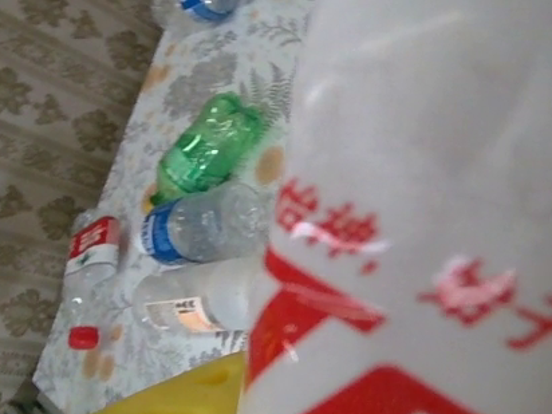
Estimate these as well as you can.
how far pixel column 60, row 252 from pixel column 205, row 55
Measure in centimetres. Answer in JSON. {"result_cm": 37.0}
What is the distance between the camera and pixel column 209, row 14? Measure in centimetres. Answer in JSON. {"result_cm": 65.6}
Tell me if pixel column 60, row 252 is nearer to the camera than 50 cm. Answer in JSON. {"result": false}
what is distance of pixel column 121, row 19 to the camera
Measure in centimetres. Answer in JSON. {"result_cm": 84.4}
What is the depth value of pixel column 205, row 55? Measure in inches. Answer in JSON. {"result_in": 27.0}
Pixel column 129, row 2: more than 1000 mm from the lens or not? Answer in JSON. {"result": false}
